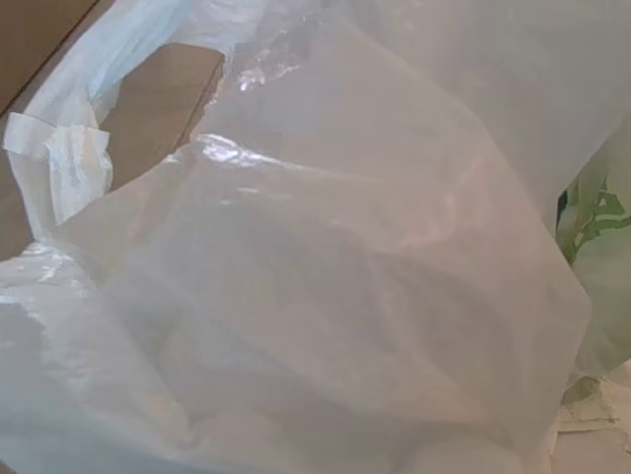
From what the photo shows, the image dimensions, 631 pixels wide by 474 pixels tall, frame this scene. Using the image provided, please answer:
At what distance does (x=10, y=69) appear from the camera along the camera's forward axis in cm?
149.0

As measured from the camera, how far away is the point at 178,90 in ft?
4.731

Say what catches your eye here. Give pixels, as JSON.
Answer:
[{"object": "trash bag", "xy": [331, 318]}]

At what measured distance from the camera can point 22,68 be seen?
1.526 m

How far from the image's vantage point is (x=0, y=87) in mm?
1453
